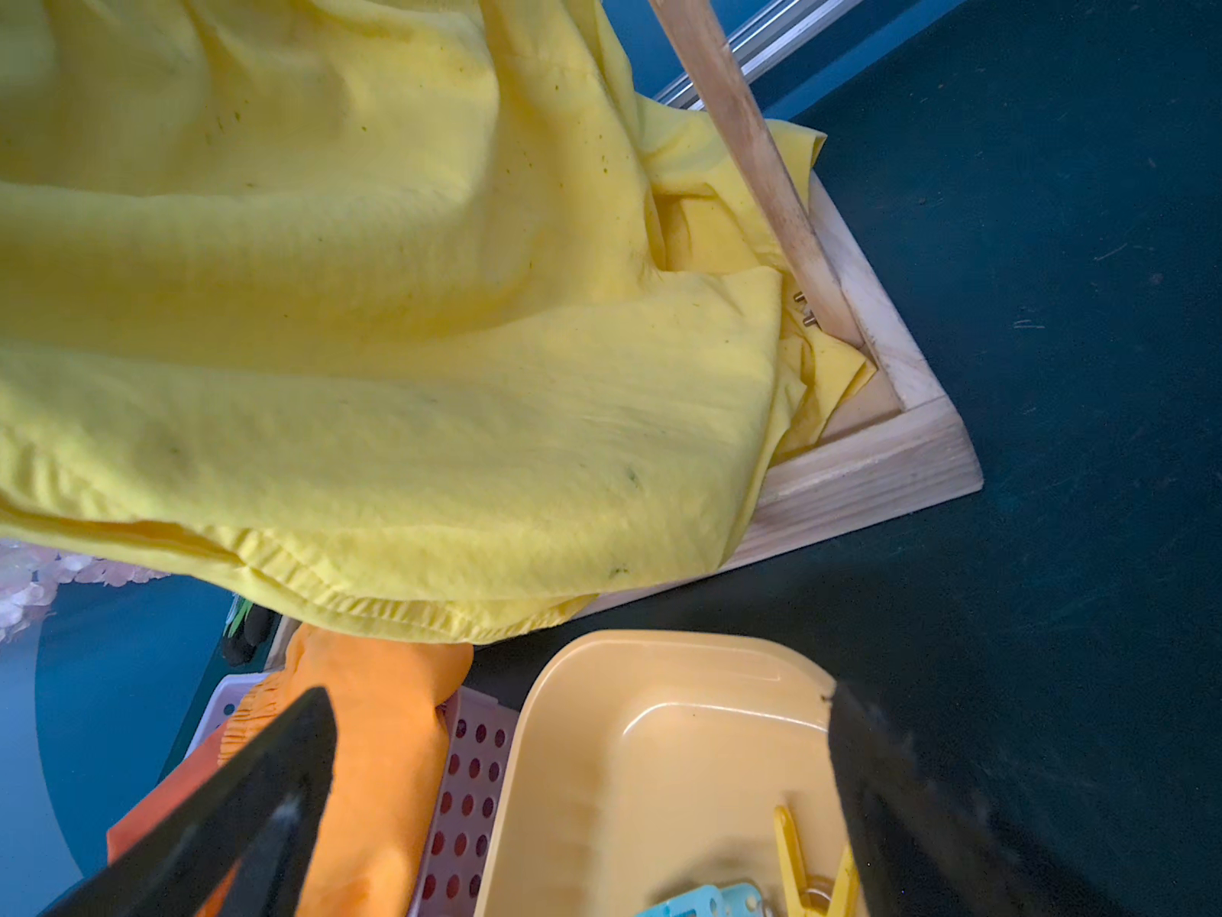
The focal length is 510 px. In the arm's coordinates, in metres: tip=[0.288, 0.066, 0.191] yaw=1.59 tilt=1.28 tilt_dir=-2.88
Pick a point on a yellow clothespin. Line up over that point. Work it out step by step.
Yellow clothespin: at (793, 867)
Where the gripper would land: (864, 834)
Offset right in the image ≈ -0.027 m
Offset up in the image ≈ -0.009 m
Image right, in the arm's axes = (cos(yaw), sin(yaw)) = (cos(1.59), sin(1.59)) = (-0.019, 1.000)
Image up, in the arm's axes = (-sin(yaw), cos(yaw)) = (-1.000, -0.019)
Move = offset right × image right + offset up × image up = -0.027 × (-0.019, 1.000) + (-0.009) × (-1.000, -0.019) = (0.010, -0.027) m
New position = tip + move = (0.288, 0.066) + (0.010, -0.027) = (0.298, 0.039) m
Length of the move = √(0.010² + (-0.027)²) = 0.029 m
Lined up before moving (within 0.02 m)? 0.029 ≥ 0.02, so no
